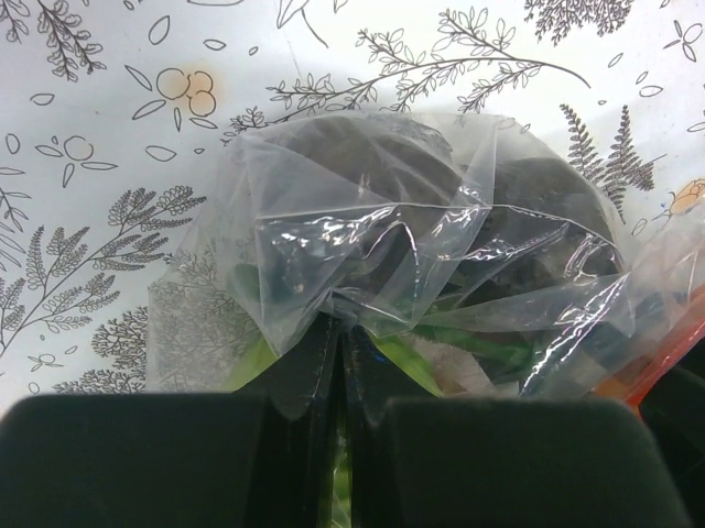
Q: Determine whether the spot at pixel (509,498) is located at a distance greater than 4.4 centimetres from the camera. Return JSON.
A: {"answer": false}
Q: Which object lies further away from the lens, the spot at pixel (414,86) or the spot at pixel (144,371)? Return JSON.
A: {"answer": "spot at pixel (144,371)"}
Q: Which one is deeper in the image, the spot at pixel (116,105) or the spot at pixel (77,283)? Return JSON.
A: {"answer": "spot at pixel (77,283)"}
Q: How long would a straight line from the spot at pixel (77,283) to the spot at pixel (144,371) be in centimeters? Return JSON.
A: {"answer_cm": 5.4}
